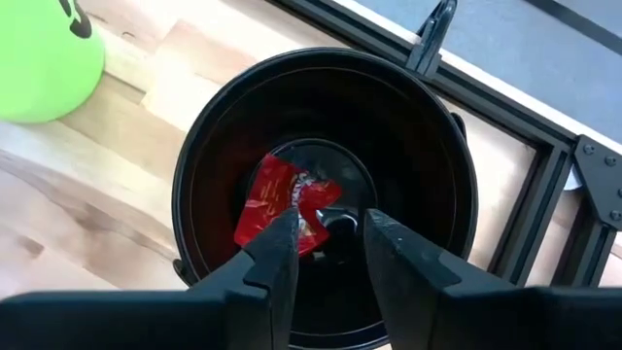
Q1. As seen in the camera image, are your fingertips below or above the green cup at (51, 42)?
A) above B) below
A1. B)

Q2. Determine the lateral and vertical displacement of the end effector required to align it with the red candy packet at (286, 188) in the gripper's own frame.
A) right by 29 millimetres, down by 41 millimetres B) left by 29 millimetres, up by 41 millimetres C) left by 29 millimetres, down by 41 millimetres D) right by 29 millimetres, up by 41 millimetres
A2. C)

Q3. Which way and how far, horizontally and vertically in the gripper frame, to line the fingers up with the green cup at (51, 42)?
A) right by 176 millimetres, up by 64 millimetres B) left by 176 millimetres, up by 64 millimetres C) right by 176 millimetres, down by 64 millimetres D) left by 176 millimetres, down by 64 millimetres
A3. B)

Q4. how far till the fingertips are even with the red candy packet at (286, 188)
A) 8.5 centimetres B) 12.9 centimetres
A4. B)

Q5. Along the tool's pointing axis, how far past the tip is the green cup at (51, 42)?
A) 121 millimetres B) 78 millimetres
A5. A)

